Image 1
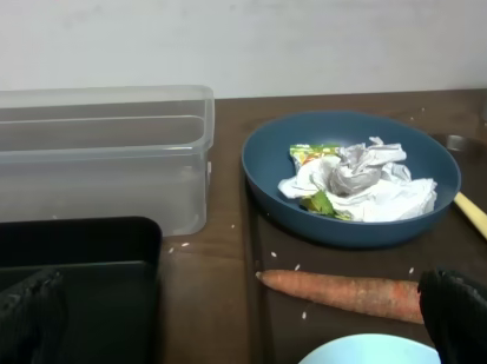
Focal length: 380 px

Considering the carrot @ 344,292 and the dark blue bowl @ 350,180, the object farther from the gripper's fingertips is the dark blue bowl.
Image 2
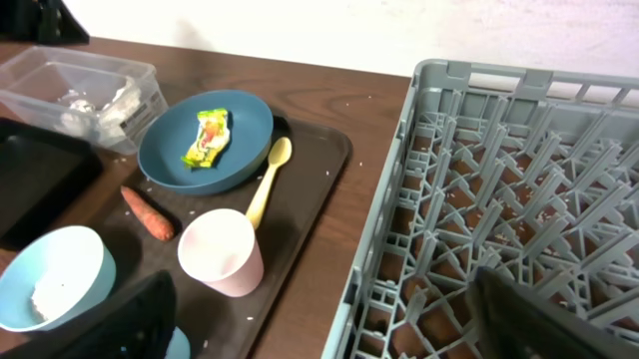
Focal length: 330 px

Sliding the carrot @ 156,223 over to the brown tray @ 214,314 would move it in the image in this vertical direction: down.
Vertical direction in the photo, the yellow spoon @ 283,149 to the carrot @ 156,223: down.
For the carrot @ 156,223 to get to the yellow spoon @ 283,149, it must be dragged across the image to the right.
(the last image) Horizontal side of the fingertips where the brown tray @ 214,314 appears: left
